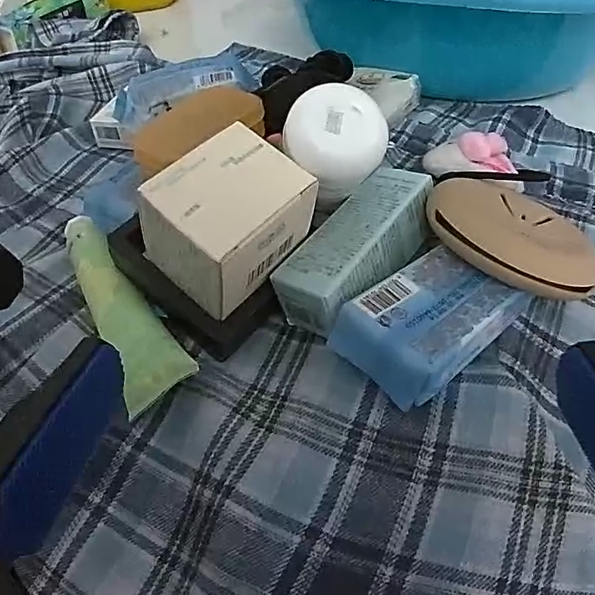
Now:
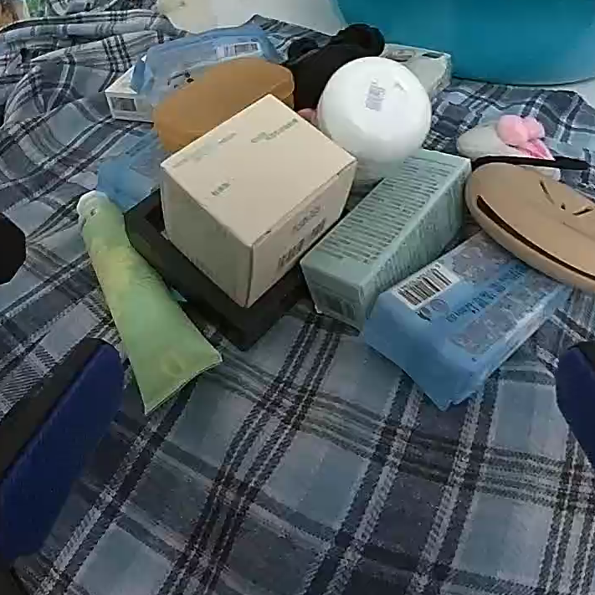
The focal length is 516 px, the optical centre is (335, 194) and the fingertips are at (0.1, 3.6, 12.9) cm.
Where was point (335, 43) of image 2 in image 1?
[304, 70]
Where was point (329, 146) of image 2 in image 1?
[292, 168]
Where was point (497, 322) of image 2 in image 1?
[455, 328]
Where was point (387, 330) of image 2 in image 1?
[352, 339]
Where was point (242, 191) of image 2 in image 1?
[211, 212]
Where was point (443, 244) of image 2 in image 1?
[406, 256]
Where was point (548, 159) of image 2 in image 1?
[511, 172]
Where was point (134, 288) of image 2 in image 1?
[118, 305]
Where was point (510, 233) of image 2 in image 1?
[468, 244]
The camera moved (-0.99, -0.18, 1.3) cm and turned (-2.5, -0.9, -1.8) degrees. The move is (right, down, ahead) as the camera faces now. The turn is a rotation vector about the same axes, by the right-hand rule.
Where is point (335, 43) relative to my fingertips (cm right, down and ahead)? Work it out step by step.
Same point in image 1: (304, 70)
Lens distortion: small
Corrected for the turn = (304, 70) rotated by (2.5, 0.9, 1.8) degrees = (316, 45)
Shift in x = 316 - 335 = -19 px
Pixels from centre = 316 - 335 = -19 px
Depth = (focal length × move right - pixels from centre × move ahead) / shift = (516 × (-0.99) - (-19) × 1.3) / (-19) = (-510.84 - (-24.7)) / (-19) = -486.14 / (-19) = 25.6 cm
Right of the camera ≈ 0.0 cm
Down from the camera ≈ -7.7 cm
Offset = (right, down, depth) - fingertips = (0.0, -7.7, 25.6) - (0.1, 3.6, 12.9) = (-0.1, -11.3, 12.7) cm
Between the fingers? no
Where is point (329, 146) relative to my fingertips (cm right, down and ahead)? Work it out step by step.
Same point in image 1: (292, 168)
Lens distortion: small
Corrected for the turn = (292, 168) rotated by (2.5, 0.9, 1.8) degrees = (301, 144)
Shift in x = 301 - 329 = -28 px
Pixels from centre = 301 - 335 = -34 px
Depth = (focal length × move right - pixels from centre × move ahead) / shift = (516 × (-0.99) - (-34) × 1.3) / (-28) = (-510.84 - (-44.2)) / (-28) = -466.64 / (-28) = 16.7 cm
Right of the camera = (x - centre x) × depth / focal length = (329 - 335) × 16.7 / 516 = -0.2 cm
Down from the camera = (y - centre y) × depth / focal length = (146 - 194) × 16.7 / 516 = -1.6 cm
Offset = (right, down, depth) - fingertips = (-0.2, -1.6, 16.7) - (0.1, 3.6, 12.9) = (-0.3, -5.2, 3.8) cm
Between the fingers? no
